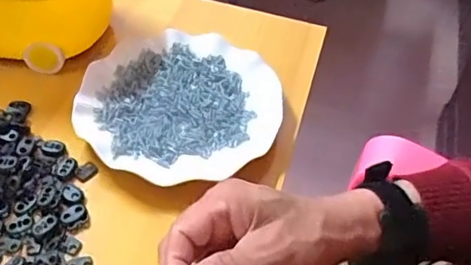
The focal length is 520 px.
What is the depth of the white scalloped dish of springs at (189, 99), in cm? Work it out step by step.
Edge pixels: (72, 109), (283, 109)
Physical size ≈ 19.5 cm
Apparent size = 283 − 72 = 211 px
Depth = focal length × physical size ÷ apparent size = 520 × 19.5 ÷ 211 = 48.1 cm
